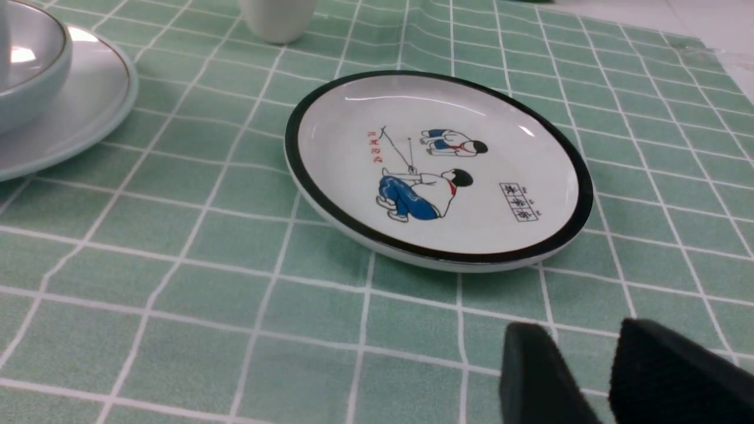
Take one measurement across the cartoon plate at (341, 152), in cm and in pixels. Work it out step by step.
Actual span: about 18.8 cm
Opposite edges: (285, 134), (590, 210)
Apparent span = sqrt((590 - 285)^2 + (210 - 134)^2) = 314 px
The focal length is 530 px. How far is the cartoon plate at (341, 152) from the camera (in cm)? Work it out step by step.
Distance = focal length * actual span / apparent span = 530 * 18.8 / 314 = 31.7 cm
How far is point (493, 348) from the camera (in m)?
0.258
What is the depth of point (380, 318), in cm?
26.0
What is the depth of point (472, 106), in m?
0.400
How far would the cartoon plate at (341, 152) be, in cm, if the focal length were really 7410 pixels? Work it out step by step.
Distance = focal length * actual span / apparent span = 7410 * 18.8 / 314 = 443.7 cm
